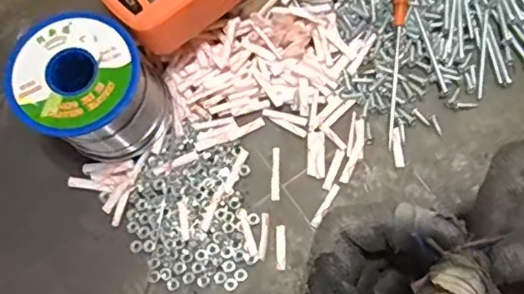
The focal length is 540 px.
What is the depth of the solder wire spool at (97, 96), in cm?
29.7
